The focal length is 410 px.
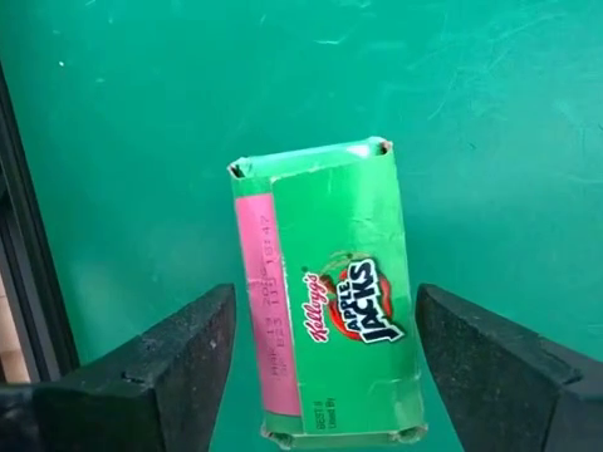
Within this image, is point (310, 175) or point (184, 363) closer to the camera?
point (184, 363)

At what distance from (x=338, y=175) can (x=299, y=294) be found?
32 millimetres

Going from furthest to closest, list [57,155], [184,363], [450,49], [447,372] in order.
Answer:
[57,155], [450,49], [447,372], [184,363]

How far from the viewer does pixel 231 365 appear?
0.250 m

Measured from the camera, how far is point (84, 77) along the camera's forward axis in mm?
239

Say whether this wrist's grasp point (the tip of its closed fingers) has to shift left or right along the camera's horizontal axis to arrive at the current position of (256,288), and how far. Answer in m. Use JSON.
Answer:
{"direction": "left", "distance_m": 0.019}

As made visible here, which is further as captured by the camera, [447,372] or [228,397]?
[228,397]

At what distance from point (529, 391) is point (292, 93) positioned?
19.5 centimetres

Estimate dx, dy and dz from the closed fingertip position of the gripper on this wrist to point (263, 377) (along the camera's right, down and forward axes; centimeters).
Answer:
(-1.8, 2.2, 0.2)

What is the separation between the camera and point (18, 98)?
244 mm

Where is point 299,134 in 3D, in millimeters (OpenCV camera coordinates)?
(-1, -51, 228)

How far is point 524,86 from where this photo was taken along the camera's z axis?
21.5cm

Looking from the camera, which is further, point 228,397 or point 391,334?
point 228,397

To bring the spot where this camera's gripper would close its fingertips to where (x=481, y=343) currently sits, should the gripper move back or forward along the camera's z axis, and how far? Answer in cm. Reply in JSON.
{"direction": "back", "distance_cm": 3.4}

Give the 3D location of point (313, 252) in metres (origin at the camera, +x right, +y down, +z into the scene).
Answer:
(0.003, 0.007, 0.102)

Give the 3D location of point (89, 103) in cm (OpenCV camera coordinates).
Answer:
(-12.8, -7.4, 24.1)

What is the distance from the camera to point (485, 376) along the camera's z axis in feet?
0.248

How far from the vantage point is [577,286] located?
222 mm

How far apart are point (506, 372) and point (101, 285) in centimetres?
24.5

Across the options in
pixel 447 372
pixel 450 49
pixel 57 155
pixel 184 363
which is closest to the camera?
pixel 184 363

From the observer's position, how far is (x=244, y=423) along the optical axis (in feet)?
0.831

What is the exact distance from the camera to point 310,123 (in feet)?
0.745

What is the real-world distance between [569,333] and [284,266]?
198mm

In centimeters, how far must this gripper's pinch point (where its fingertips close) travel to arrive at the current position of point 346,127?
13.8

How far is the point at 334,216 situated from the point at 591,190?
7.33 inches

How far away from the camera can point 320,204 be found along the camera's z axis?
0.329 feet

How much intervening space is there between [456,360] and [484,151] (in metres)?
0.165
